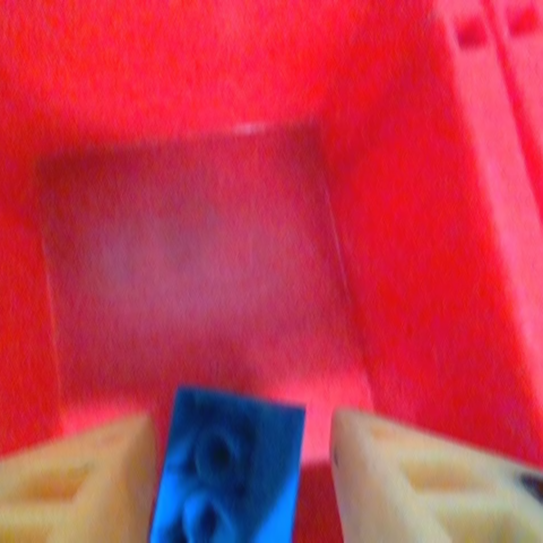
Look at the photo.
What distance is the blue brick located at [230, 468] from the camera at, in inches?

3.9 inches.

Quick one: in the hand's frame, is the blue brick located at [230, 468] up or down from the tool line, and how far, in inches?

0.4 inches down.

